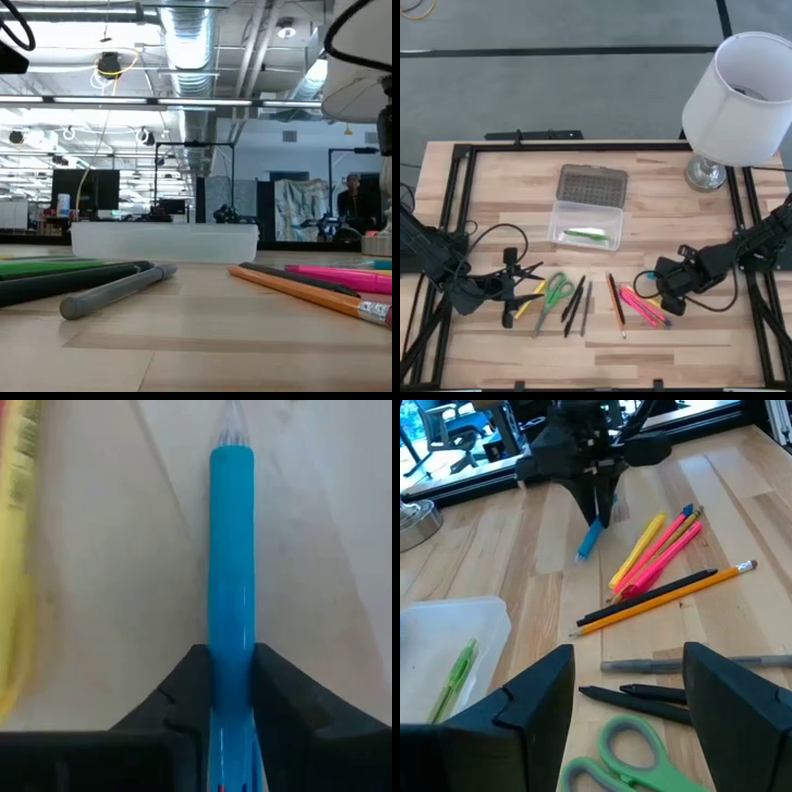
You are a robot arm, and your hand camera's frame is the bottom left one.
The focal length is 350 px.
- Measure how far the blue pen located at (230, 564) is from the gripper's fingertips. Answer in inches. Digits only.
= 1.2
